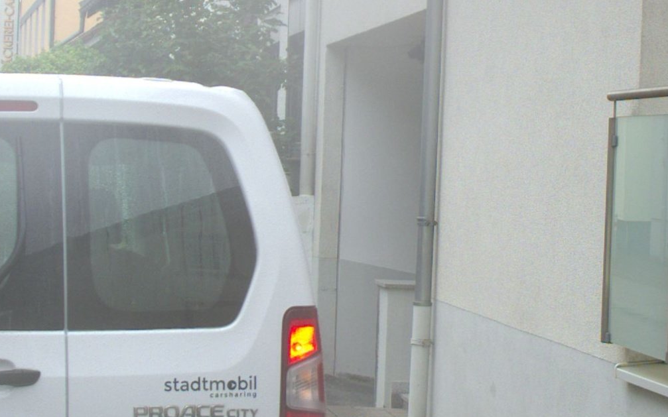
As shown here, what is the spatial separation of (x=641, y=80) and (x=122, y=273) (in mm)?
4393

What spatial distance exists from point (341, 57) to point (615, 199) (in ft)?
31.9

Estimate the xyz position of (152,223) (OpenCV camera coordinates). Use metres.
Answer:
(-0.47, 0.04, 5.86)

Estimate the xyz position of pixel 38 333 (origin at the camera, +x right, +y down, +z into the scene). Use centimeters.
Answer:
(-75, 31, 572)

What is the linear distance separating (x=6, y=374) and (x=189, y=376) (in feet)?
1.53

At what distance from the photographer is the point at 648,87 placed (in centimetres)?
966

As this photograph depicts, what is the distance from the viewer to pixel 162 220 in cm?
589

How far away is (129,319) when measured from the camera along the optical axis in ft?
19.4

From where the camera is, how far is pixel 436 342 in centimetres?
1391

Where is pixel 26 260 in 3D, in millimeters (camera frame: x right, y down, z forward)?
(-781, 130, 5742)

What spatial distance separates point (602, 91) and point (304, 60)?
12288 millimetres

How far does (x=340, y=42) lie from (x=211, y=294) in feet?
45.8

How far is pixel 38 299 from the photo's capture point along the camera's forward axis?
18.8ft

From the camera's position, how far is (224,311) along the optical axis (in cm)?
585

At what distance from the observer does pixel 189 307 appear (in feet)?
19.2

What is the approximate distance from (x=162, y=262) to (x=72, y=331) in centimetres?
33

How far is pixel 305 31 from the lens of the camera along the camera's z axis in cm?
2269

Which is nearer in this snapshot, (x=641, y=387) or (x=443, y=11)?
(x=641, y=387)

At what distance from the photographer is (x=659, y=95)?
9472mm
